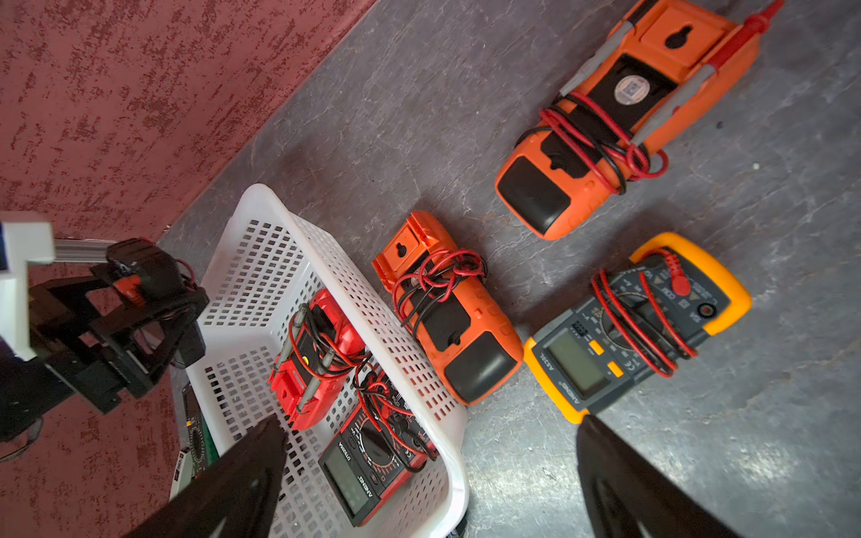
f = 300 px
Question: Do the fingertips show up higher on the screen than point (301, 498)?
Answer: Yes.

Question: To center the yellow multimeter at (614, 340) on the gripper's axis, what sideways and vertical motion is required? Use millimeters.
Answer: Right: 133 mm / down: 54 mm.

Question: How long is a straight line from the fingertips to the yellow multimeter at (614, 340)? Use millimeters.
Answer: 180 mm.

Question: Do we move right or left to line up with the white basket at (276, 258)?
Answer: Left.

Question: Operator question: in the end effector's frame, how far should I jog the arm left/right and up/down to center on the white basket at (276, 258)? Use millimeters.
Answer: Left: 201 mm / down: 86 mm.

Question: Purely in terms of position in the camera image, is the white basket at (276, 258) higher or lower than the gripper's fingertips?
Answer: Higher.

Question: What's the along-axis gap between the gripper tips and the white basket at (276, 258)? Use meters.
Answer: 0.30 m.

